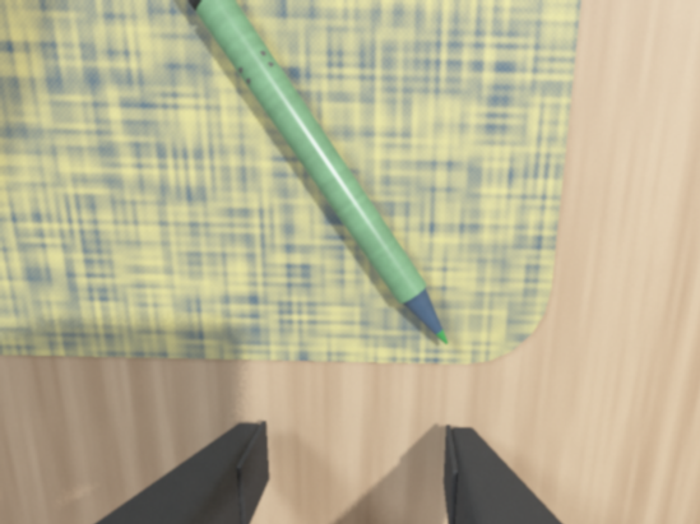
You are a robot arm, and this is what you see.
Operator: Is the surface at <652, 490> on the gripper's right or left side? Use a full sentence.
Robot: To line up with the surface at <652, 490>, the gripper must shift right.
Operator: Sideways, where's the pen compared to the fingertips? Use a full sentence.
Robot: The TCP must translate sideways to align with the pen, by 0.005 metres left.
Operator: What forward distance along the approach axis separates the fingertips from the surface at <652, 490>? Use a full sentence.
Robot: Along the gripper's pointing direction, the surface at <652, 490> lies ahead of the fingertips by 0.006 metres.
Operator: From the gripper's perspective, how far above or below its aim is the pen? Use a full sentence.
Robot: For the arm to point straight at the pen, its up/down shift in the gripper's own frame is 0.064 metres up.
